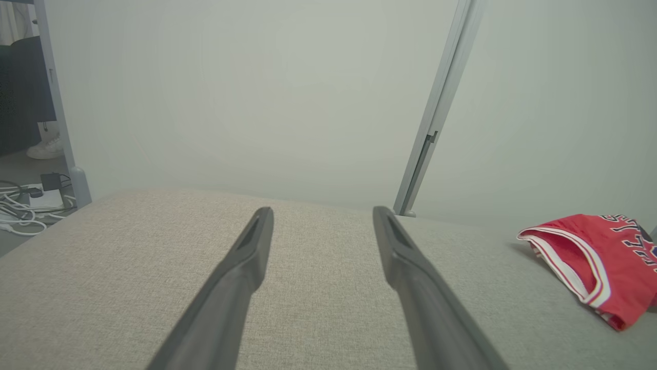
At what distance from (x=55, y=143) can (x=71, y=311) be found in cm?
188.0

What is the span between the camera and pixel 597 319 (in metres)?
0.300

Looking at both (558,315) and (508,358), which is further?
(558,315)

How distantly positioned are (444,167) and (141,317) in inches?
30.06

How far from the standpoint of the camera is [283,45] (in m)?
0.600

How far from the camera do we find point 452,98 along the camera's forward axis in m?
0.676

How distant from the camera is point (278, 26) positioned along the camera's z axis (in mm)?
583

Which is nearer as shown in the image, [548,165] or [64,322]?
[64,322]

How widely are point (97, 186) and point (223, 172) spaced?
37.8 cm

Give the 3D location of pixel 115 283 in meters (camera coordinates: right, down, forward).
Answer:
(-0.213, 0.104, 0.249)

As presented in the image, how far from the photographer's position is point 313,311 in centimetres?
25.1

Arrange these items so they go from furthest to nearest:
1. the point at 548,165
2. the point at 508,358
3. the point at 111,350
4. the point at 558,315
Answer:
the point at 548,165
the point at 558,315
the point at 508,358
the point at 111,350

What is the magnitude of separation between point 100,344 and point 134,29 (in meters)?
0.660

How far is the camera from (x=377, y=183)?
765 millimetres

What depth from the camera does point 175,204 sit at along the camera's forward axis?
0.407 metres

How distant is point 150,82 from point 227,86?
190mm

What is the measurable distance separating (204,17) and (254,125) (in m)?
0.266

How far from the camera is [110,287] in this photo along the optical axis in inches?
9.64

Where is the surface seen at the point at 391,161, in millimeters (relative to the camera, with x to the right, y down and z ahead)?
(189, -55, 737)

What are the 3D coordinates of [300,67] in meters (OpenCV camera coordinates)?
(-0.065, -0.277, 0.623)

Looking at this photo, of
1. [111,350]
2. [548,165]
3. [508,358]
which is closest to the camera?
[111,350]

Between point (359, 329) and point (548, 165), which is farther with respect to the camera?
point (548, 165)

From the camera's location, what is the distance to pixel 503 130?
71.5 cm
